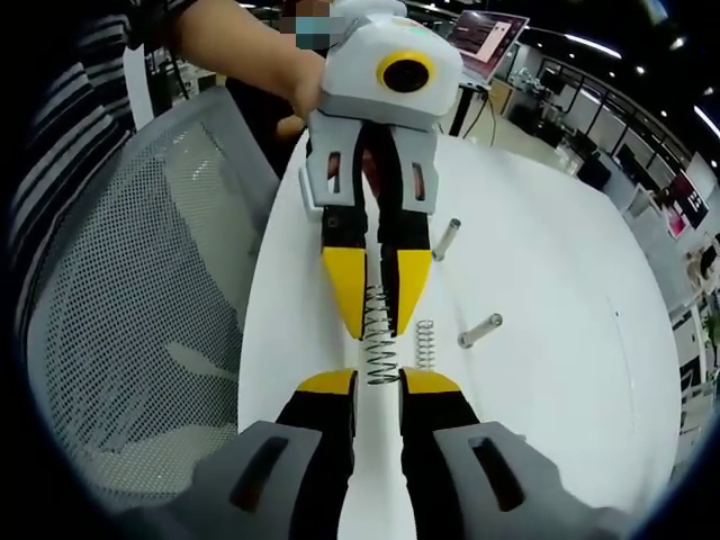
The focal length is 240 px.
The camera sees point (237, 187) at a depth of two hundred thirty-nine millimetres.
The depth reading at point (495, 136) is two thousand eight hundred two millimetres.
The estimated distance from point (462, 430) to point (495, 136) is three thousand eight hundred fifty-two millimetres.
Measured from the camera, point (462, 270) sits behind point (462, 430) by two hundred eight millimetres.
